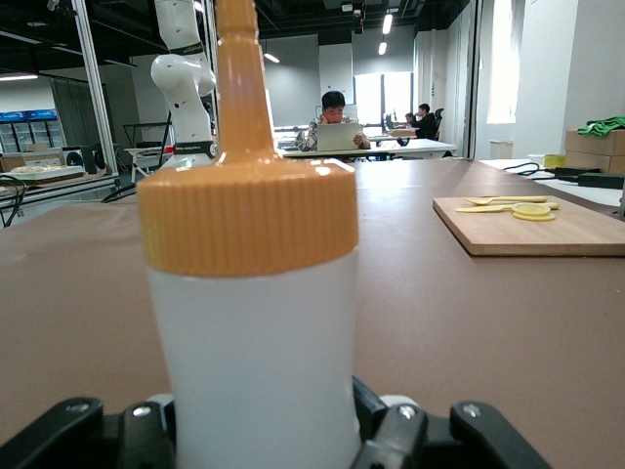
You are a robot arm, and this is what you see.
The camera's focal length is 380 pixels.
distance from the surface at 414,262 to the surface at 137,416, in cm? Round it. Write numbers in words.
forty-one centimetres
Identify the one closer to the camera: the surface at 562,258 or the surface at 282,189.
the surface at 282,189
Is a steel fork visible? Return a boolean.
false
